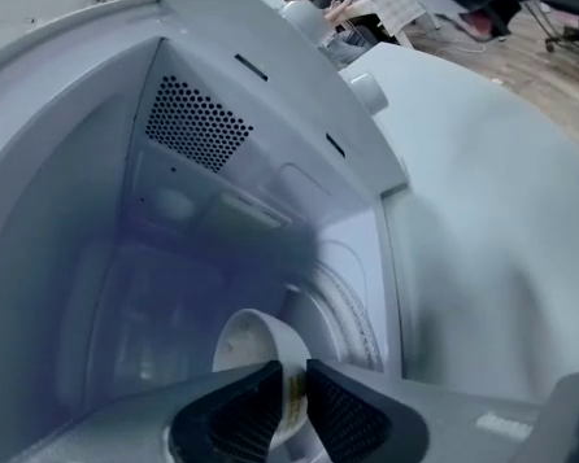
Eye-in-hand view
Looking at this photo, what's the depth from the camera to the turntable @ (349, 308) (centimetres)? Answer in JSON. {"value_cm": 13.9}
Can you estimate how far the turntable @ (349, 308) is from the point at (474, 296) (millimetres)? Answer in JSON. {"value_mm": 98}
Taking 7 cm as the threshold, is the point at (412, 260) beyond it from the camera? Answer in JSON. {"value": true}
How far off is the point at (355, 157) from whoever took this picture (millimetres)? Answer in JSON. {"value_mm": 163}
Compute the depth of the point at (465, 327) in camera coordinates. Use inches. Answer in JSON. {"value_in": 4.0}
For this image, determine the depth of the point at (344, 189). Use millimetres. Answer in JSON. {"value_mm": 162}
